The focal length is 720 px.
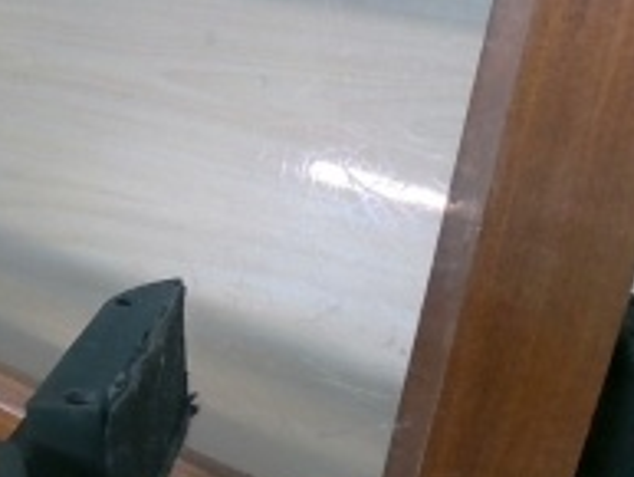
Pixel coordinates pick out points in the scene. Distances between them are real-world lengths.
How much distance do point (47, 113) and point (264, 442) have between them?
159mm

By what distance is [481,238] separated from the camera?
78 millimetres

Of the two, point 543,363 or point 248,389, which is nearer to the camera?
point 543,363

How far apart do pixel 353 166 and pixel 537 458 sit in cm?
15.4

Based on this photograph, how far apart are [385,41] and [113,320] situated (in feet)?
0.62

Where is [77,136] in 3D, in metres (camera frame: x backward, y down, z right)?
(-0.255, -0.036, -0.085)

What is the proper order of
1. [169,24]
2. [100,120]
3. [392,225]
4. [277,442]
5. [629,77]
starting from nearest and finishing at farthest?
[629,77] → [277,442] → [392,225] → [100,120] → [169,24]

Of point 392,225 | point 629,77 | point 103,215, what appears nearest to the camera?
point 629,77

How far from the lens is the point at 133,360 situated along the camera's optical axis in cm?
8.0

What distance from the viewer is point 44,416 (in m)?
0.07

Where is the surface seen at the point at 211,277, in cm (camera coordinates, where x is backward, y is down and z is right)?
(-20.7, 1.2, -3.1)

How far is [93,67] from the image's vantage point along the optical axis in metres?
0.28

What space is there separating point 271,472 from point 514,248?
0.373 feet

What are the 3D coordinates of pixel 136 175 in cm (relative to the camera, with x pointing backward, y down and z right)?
(-23.8, -2.0, -6.0)

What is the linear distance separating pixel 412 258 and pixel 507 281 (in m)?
0.12

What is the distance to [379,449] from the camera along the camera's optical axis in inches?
6.64

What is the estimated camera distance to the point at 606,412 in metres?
0.08

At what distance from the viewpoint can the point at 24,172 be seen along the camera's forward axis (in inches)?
9.81

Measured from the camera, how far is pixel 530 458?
0.253ft

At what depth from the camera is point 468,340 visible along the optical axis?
79 millimetres

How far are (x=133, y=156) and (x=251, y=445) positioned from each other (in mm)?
115

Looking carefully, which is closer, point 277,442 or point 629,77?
point 629,77

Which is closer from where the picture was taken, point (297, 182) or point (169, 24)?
point (297, 182)
